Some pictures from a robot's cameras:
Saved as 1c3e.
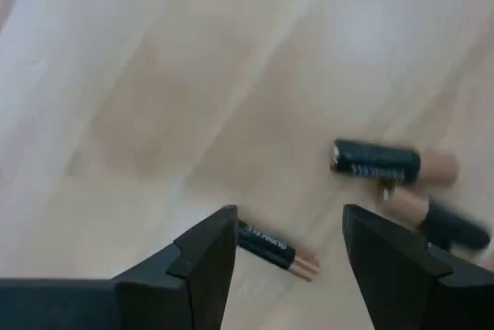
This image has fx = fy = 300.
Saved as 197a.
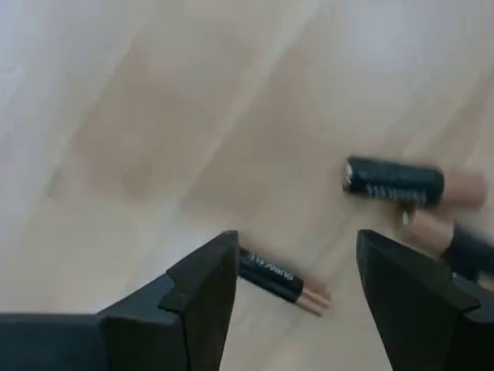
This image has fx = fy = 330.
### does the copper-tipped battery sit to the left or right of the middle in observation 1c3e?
right

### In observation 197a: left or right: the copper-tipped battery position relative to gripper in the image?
right

